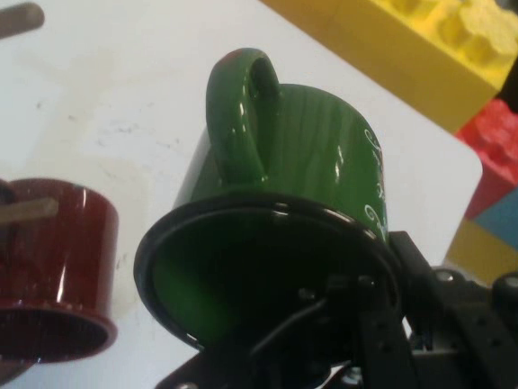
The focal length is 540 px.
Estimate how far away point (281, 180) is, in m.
0.15
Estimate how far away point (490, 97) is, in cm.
93.2
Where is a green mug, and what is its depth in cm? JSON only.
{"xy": [280, 209], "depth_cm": 14.3}
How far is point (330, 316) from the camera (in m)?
0.14
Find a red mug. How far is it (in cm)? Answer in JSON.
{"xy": [56, 224], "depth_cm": 32.7}
